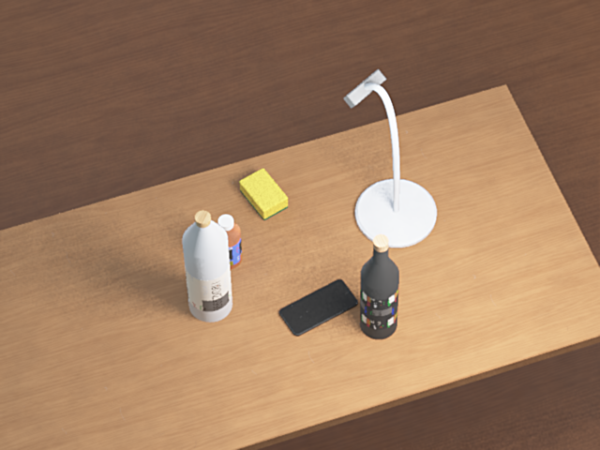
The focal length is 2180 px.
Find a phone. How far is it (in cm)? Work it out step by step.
Position in the image: (318, 307)
Opposite edges: (286, 324), (350, 290)
Size in the image = √((350 − 286)² + (324 − 290)²) = 72 px
True size ≈ 15.0 cm
Depth = focal length × true size ÷ size in the image = 2180 × 15.0 ÷ 72 = 454.2 cm
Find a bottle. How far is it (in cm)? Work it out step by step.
Position in the image: (379, 292)
Opposite edges: (360, 287), (398, 287)
Size in the image = 398 − 360 = 38 px
True size ≈ 7.5 cm
Depth = focal length × true size ÷ size in the image = 2180 × 7.5 ÷ 38 = 430.3 cm
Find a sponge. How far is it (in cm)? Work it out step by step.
Position in the image: (263, 194)
Opposite edges: (249, 176), (278, 212)
Size in the image = √((278 − 249)² + (212 − 176)²) = 46 px
True size ≈ 9.9 cm
Depth = focal length × true size ÷ size in the image = 2180 × 9.9 ÷ 46 = 469.2 cm
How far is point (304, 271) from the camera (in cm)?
446.7
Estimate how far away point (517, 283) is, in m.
4.44
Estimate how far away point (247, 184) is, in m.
4.55
